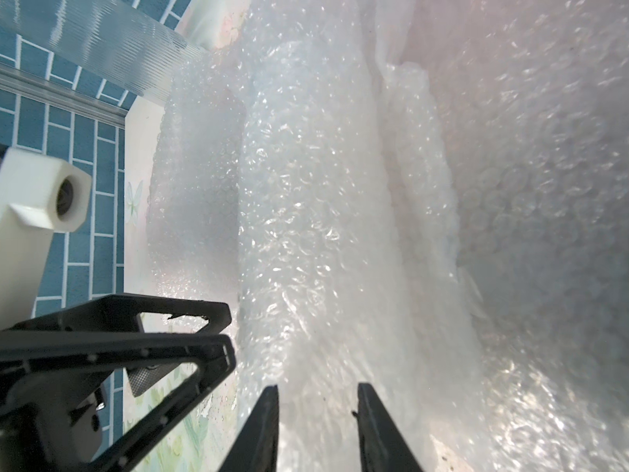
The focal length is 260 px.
* **the spot at pixel (107, 227) vs the bubble wrap at (318, 286) farther:** spot at pixel (107, 227)
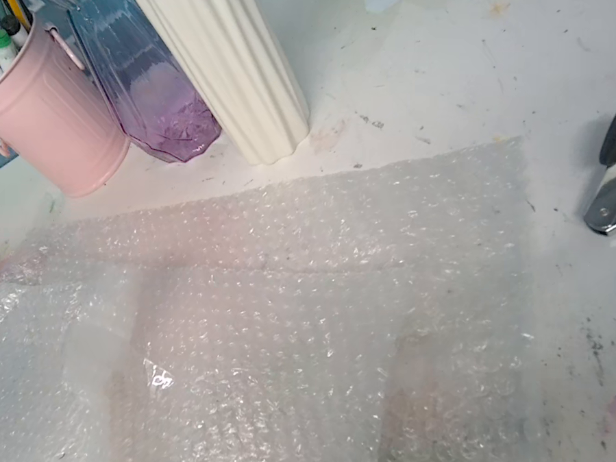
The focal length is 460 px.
* **the purple vase at (151, 89) vs the spot at pixel (606, 87) farther:** purple vase at (151, 89)
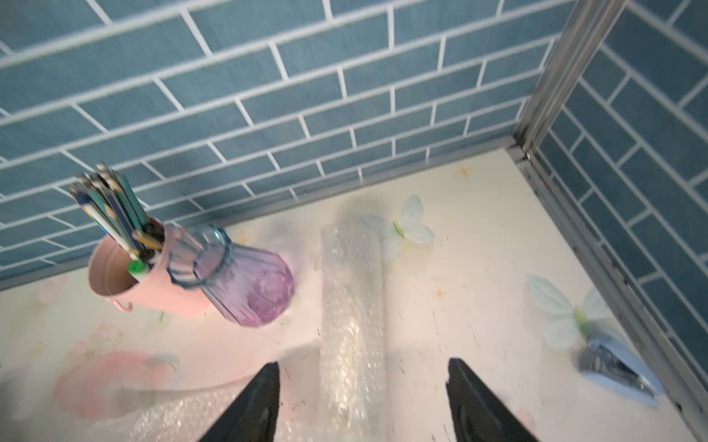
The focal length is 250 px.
* **the rolled tube at (352, 306) vs the spot at pixel (304, 237) farther:** spot at pixel (304, 237)
